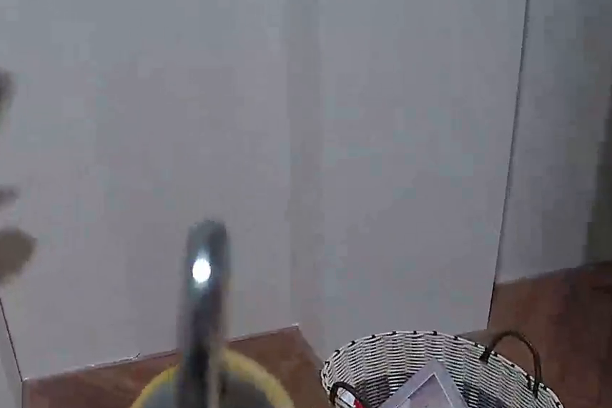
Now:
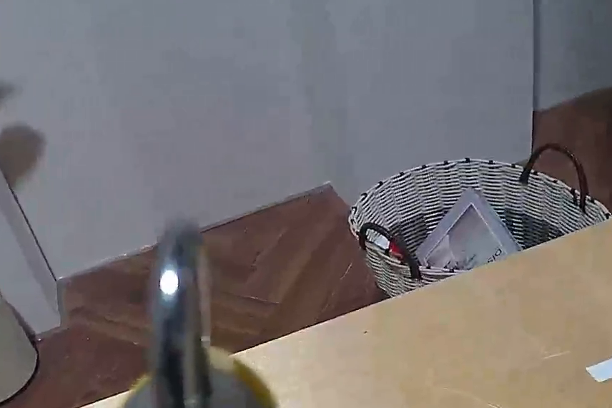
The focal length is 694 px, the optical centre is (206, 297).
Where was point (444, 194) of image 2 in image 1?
[409, 360]
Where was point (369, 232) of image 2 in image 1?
[339, 389]
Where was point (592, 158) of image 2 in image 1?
[544, 341]
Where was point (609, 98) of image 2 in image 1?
[563, 280]
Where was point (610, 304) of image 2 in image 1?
out of view
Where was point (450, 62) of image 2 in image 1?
[424, 233]
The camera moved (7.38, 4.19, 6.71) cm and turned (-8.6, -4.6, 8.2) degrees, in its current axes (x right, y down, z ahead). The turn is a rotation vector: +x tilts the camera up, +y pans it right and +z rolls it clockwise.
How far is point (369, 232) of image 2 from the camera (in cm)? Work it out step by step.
In image 1: (339, 389)
Lens distortion: small
With the camera's turn undone = (339, 389) rotated by (8.6, 4.6, -8.2) degrees = (401, 261)
Shift in x = 401 - 369 = 32 px
Pixels from centre = 401 - 206 = 195 px
Depth = (focal length × move right - pixels from centre × move ahead) / shift = (694 × 7.38 - 195 × 6.71) / 32 = (5121.72 - 1308.45) / 32 = 3813.27 / 32 = 119.2 cm
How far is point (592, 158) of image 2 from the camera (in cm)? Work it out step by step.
In image 1: (544, 341)
Lens distortion: too large to triangulate
Estimated depth ≈ 169.1 cm
